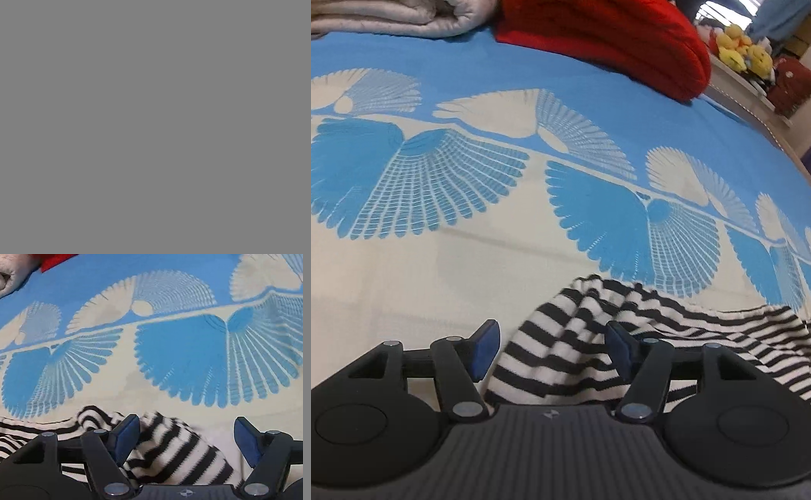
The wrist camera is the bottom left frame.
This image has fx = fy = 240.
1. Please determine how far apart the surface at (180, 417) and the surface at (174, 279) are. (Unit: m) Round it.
About 0.27m.
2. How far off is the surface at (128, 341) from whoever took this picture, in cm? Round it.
About 34cm.
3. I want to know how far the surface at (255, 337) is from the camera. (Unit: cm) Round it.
About 26cm.
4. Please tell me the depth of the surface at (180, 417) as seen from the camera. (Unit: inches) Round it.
About 9in.
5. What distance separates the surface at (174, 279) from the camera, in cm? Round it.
About 40cm.
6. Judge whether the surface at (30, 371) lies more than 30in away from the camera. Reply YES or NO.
NO.
